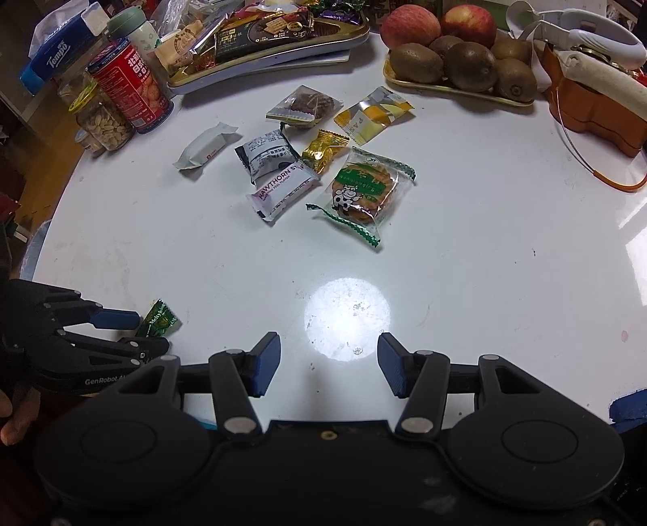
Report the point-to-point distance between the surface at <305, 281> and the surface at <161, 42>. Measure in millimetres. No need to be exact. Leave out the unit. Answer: 466
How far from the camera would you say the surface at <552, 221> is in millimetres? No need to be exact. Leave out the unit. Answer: 218
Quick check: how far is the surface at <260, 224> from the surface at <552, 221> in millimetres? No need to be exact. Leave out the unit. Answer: 272
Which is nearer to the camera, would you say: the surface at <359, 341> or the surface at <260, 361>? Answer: surface at <260, 361>
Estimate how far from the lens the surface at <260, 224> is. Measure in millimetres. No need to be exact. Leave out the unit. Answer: 269
